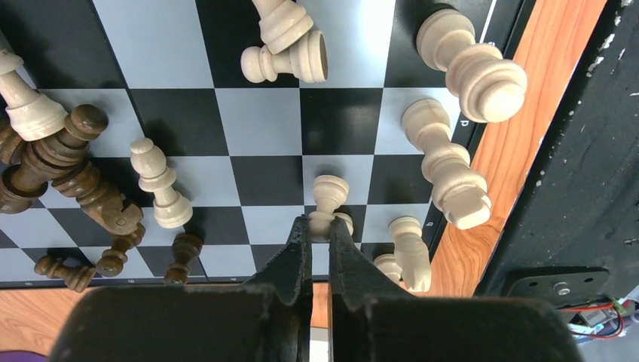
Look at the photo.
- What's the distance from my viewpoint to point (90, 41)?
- 4.2 inches.
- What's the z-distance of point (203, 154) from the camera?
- 5.5 inches.
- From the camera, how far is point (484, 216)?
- 3.6 inches.
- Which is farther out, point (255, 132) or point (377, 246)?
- Point (377, 246).
